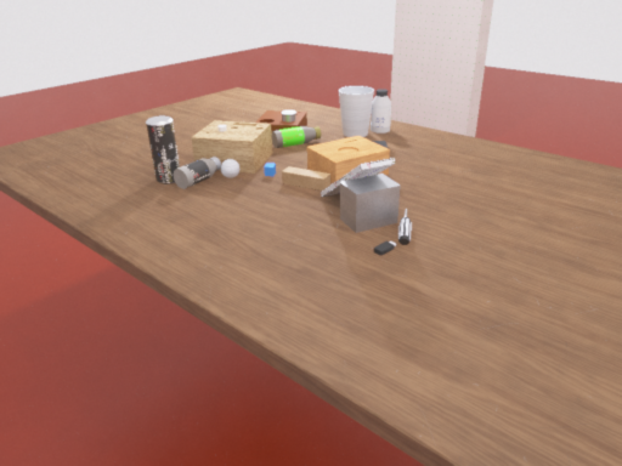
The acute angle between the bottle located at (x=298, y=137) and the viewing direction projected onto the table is 67°.
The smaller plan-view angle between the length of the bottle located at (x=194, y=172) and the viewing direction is 36°.
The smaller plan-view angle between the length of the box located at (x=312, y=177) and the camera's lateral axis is 27°.
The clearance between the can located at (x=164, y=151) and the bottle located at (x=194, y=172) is 1.1cm.
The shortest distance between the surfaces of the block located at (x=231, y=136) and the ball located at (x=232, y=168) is 1.1cm.
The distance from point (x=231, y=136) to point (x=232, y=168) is 8.5cm.
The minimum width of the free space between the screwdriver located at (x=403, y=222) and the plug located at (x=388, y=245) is 0.9cm.
